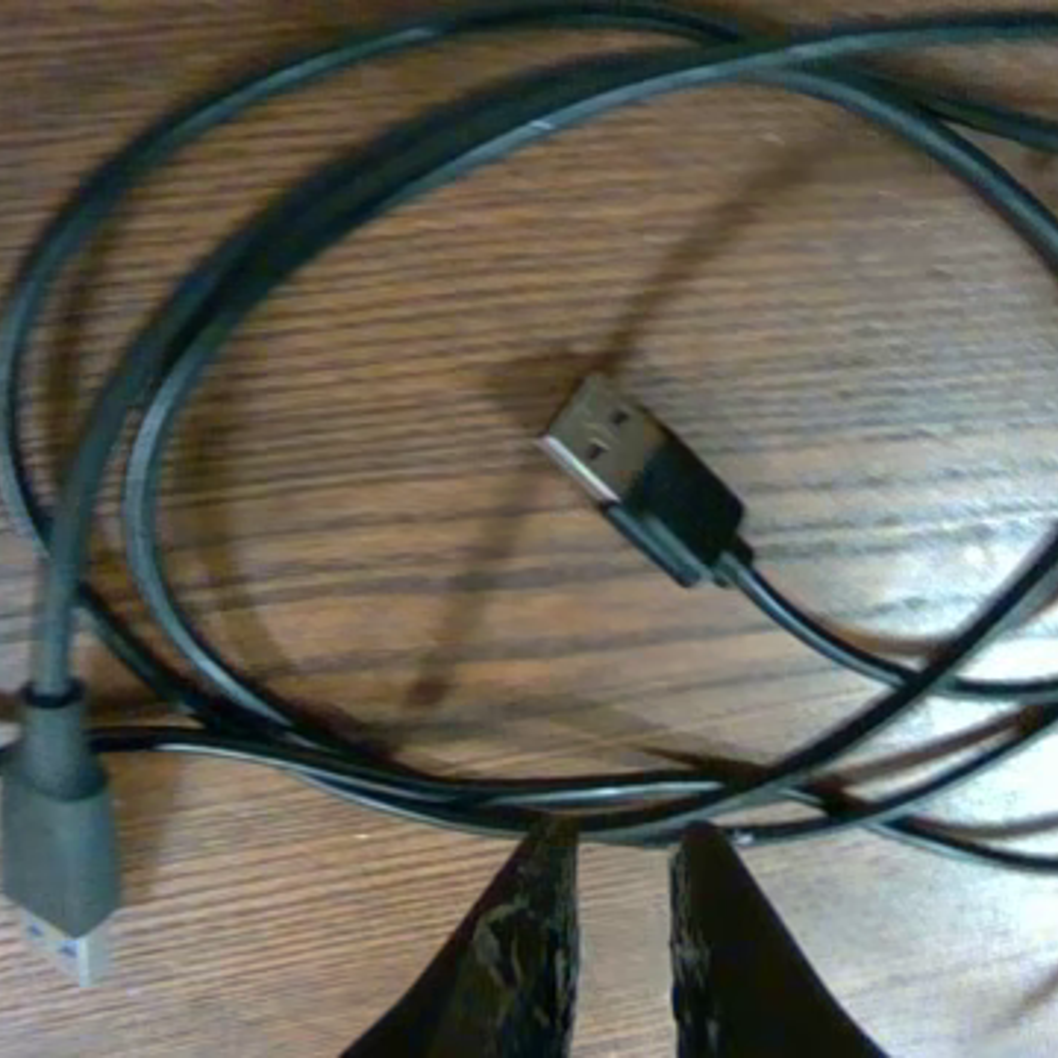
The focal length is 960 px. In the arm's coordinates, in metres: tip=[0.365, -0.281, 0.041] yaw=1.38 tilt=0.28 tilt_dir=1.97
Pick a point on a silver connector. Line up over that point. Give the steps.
Silver connector: at (601, 439)
Where the gripper would land: (563, 662)
Error right in the picture: about 0.006 m
Error up in the picture: about 0.033 m
Picture right, in the arm's axes = (cos(yaw), sin(yaw)) = (cos(1.38), sin(1.38)) = (0.190, 0.982)
Picture up, in the arm's axes = (-sin(yaw), cos(yaw)) = (-0.982, 0.190)
Move = error right * picture right + error up * picture up = 0.006 * (0.190, 0.982) + 0.033 * (-0.982, 0.190) = (-0.031, 0.012) m
Goal = tip + move = (0.365, -0.281) + (-0.031, 0.012) = (0.334, -0.269) m
Distance to move = sqrt((-0.031)^2 + 0.012^2) = 0.033 m
Lined up before the move (within 0.02 m)? 0.033 >= 0.02, so no
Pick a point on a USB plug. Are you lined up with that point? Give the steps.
USB plug: at (665, 501)
Where the gripper would land: (563, 662)
Error right in the picture: about 0.012 m
Error up in the picture: about 0.026 m
Picture right, in the arm's axes = (cos(yaw), sin(yaw)) = (cos(1.38), sin(1.38)) = (0.190, 0.982)
Picture up, in the arm's axes = (-sin(yaw), cos(yaw)) = (-0.982, 0.190)
Move = error right * picture right + error up * picture up = 0.012 * (0.190, 0.982) + 0.026 * (-0.982, 0.190) = (-0.023, 0.017) m
Goal = tip + move = (0.365, -0.281) + (-0.023, 0.017) = (0.342, -0.264) m
Distance to move = sqrt((-0.023)^2 + 0.017^2) = 0.029 m
Lined up (within 0.02 m)? 0.029 >= 0.02, so no
